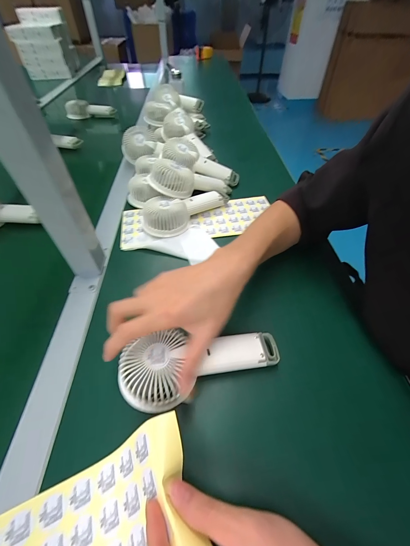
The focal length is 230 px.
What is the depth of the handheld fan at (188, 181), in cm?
48.8
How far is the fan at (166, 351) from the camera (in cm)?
26.6
